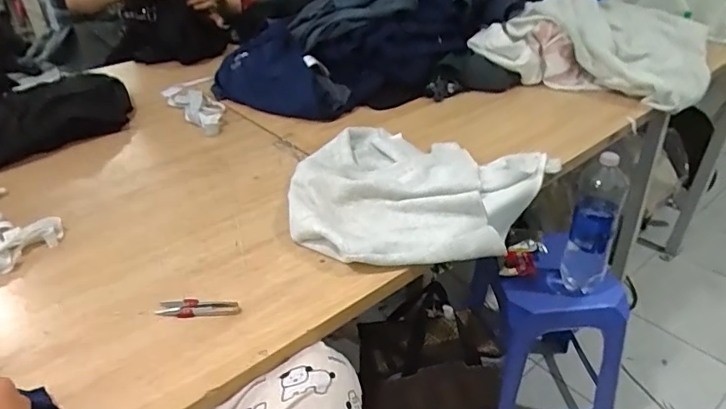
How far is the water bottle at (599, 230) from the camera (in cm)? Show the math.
Endpoints: (611, 151), (579, 291)
Actual size ≈ 29.8 cm
Size in the image = sqrt((611 - 579)^2 + (291 - 151)^2) = 144 px
Focal length ≈ 500 px
Depth = focal length * actual size / size in the image = 500 * 29.8 / 144 = 103.5 cm
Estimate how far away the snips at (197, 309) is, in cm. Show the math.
Endpoints: (155, 311), (240, 311)
Actual size ≈ 10.6 cm
Size in the image = 240 - 155 = 85 px
Depth = focal length * actual size / size in the image = 500 * 10.6 / 85 = 62.4 cm
